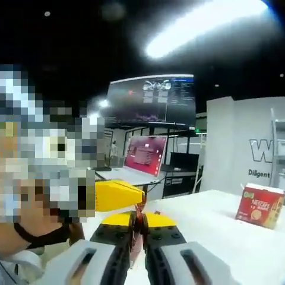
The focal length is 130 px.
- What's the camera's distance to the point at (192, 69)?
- 1.98 m
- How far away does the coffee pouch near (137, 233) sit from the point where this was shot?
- 0.09 m
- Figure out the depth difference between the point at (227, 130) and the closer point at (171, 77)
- 1.57 m
